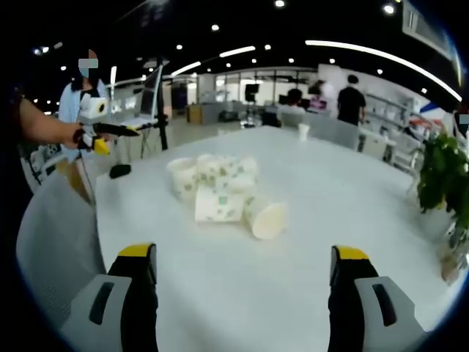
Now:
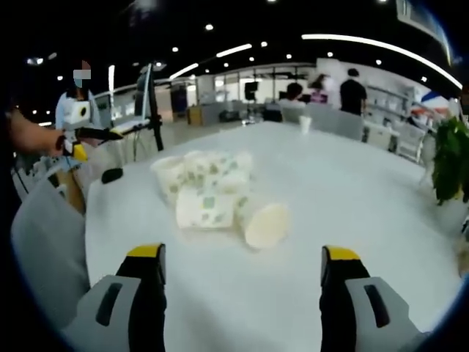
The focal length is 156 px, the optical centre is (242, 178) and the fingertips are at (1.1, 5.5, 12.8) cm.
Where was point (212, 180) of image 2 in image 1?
[223, 181]
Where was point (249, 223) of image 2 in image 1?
[256, 218]
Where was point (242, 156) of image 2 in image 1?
[248, 161]
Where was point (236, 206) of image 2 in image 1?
[245, 204]
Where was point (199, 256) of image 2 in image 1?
[213, 244]
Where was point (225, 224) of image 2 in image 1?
[235, 218]
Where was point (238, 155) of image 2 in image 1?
[244, 160]
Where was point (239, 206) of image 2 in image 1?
[247, 204]
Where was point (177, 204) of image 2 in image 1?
[196, 200]
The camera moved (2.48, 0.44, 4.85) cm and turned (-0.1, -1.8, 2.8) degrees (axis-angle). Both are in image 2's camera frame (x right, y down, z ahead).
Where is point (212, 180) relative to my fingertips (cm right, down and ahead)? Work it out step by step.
Same point in image 1: (223, 181)
Lens distortion: small
Without the rotation = (223, 181) rotated by (0.1, 1.8, -2.8) degrees = (228, 182)
Parallax in x = 228 − 212 = 16 px
Pixels from centre = 228 − 242 = -14 px
Depth = (focal length × move right − pixels from centre × move ahead) / parallax = (156 × 2.48 − (-14) × 4.85) / 16 = (386.88 − (-67.9)) / 16 = 454.78 / 16 = 28.4 cm
Right of the camera = (x − centre x) × depth / focal length = (212 − 242) × 28.4 / 156 = -5.5 cm
Down from the camera = (y − centre y) × depth / focal length = (180 − 178) × 28.4 / 156 = 0.4 cm
From the fingertips = (right, down, depth) − fingertips = (-5.5, 0.4, 28.4) − (1.1, 5.5, 12.8) = (-6.6, -5.1, 15.6) cm
Would closing now pinch that exact spot? no
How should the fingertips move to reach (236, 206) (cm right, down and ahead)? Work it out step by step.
Same point in image 1: (245, 204)
Lens distortion: small
Without the rotation = (245, 204) rotated by (0.1, 1.8, -2.8) degrees = (251, 203)
Parallax in x = 251 − 236 = 15 px
Pixels from centre = 251 − 242 = 9 px
Depth = (focal length × move right − pixels from centre × move ahead) / parallax = (156 × 2.48 − 9 × 4.85) / 15 = (386.88 − 43.65) / 15 = 343.23 / 15 = 22.9 cm
Right of the camera = (x − centre x) × depth / focal length = (236 − 242) × 22.9 / 156 = -0.9 cm
Down from the camera = (y − centre y) × depth / focal length = (206 − 178) × 22.9 / 156 = 4.1 cm
From the fingertips = (right, down, depth) − fingertips = (-0.9, 4.1, 22.9) − (1.1, 5.5, 12.8) = (-2.0, -1.4, 10.1) cm
Would closing now pinch that exact spot? no
